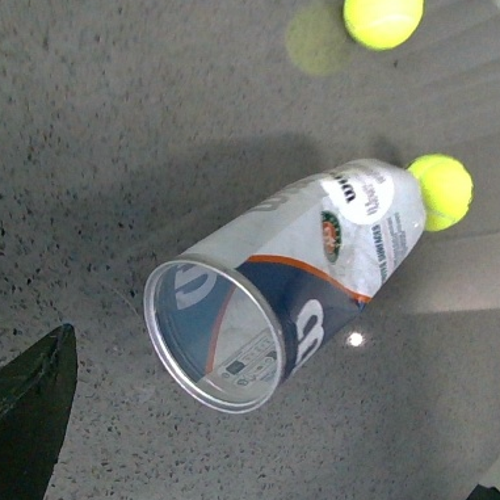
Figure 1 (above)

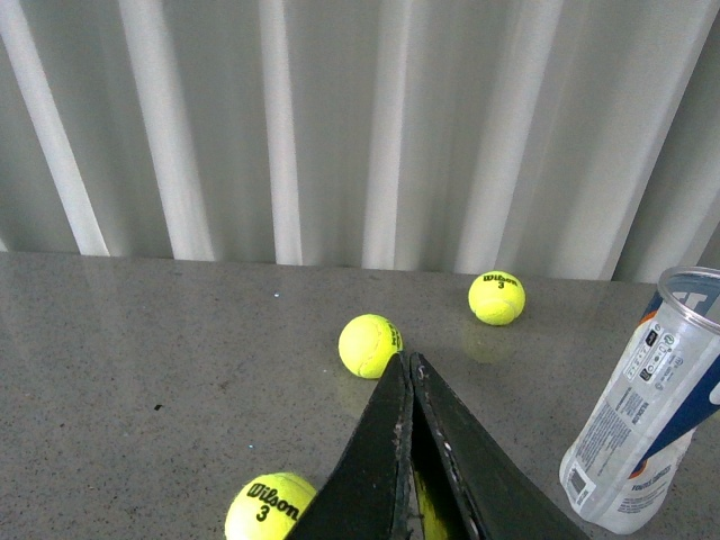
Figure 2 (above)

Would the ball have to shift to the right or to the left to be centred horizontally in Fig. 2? left
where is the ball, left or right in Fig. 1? right
